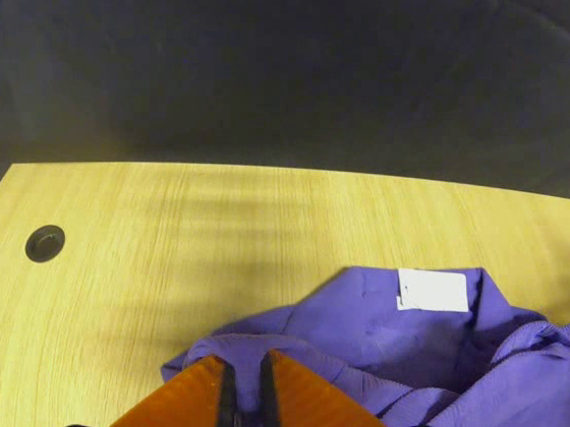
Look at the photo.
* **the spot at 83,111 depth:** 31.3 centimeters.
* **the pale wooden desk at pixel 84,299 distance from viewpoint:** 29.6 centimeters.
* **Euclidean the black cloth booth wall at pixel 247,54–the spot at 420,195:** 32.3 centimeters.
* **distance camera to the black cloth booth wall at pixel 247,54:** 27.1 centimeters.
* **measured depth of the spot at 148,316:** 29.6 centimeters.
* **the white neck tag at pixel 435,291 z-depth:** 32.8 centimeters.
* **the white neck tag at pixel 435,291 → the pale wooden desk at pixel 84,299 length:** 38.9 centimeters.
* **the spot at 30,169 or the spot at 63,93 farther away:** The spot at 30,169.
